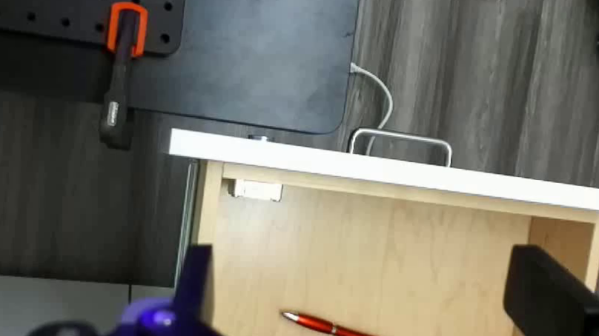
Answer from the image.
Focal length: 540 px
For the spot at pixel column 4, row 238 and the red pen at column 341, row 332, which is farther from the camera?
Answer: the spot at pixel column 4, row 238
For the metal bar handle at column 399, row 135 and the black table at column 266, row 31, which is farther from the camera?
Answer: the metal bar handle
For the spot at pixel column 504, row 172 and the spot at pixel column 577, row 211, which is farther from the camera?
Answer: the spot at pixel column 504, row 172
